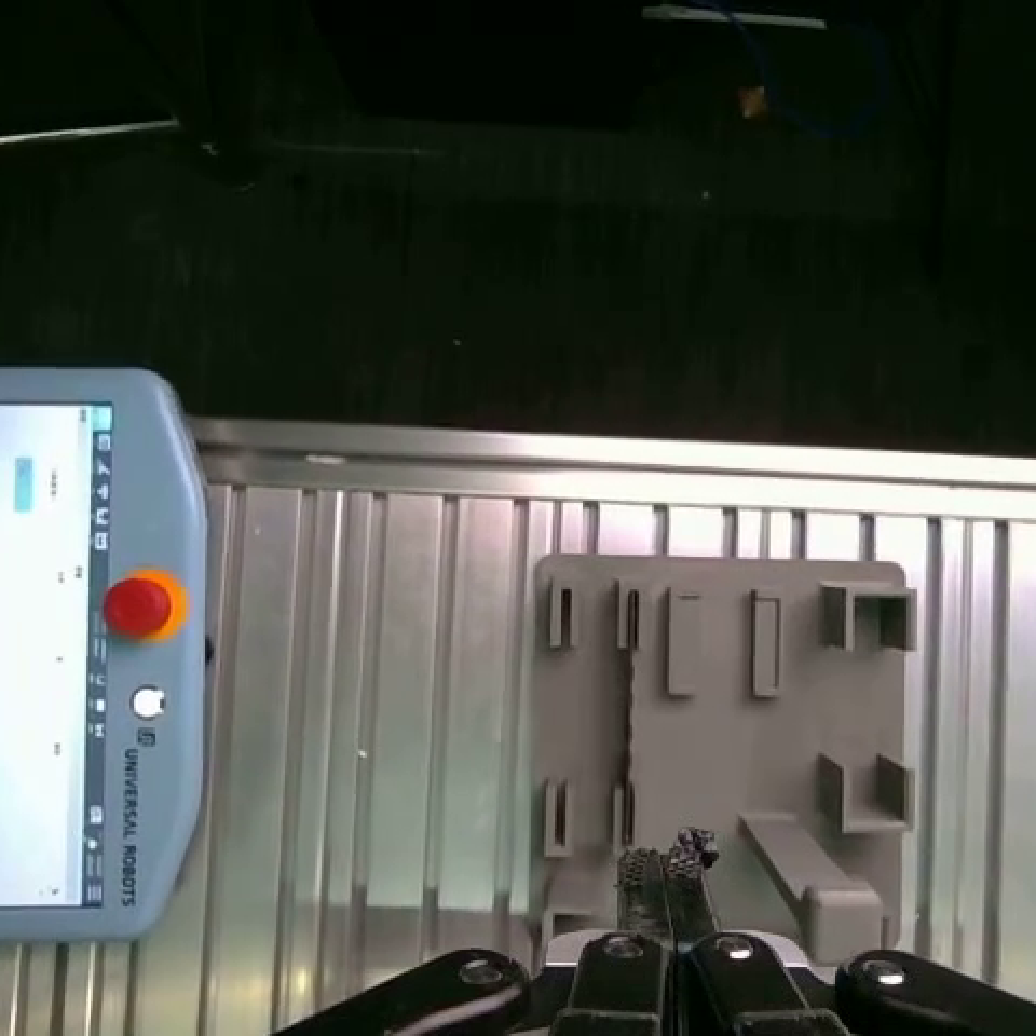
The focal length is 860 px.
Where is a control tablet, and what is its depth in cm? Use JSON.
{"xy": [48, 672], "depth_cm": 43.8}
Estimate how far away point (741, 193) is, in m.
1.36
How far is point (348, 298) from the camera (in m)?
1.33
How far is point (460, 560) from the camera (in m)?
0.48
